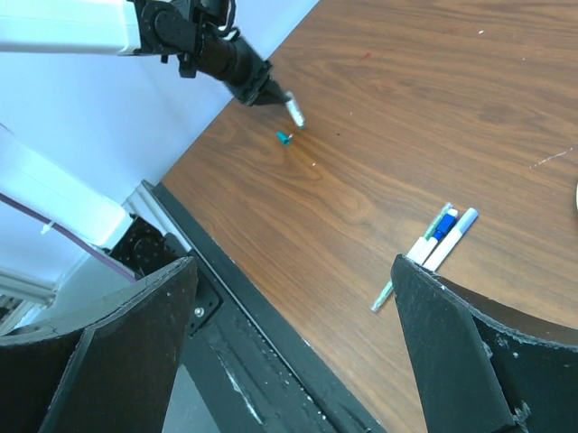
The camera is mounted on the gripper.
The gap between the jaw tips and the pen @ [446, 245] is about 29.2 centimetres.
The blue cap @ [444, 225] lies roughly 29.7 centimetres from the fingertips.
